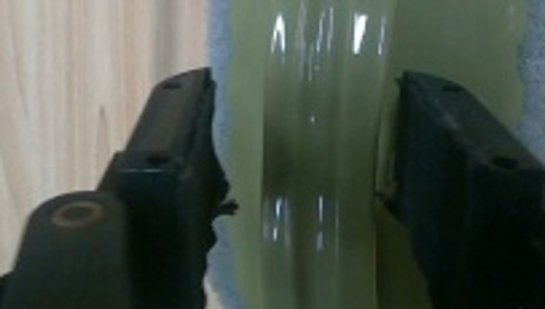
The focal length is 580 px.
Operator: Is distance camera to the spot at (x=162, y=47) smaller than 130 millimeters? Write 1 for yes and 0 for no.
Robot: 0
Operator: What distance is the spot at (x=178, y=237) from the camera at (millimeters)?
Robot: 77
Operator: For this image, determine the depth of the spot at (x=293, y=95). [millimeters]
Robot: 97
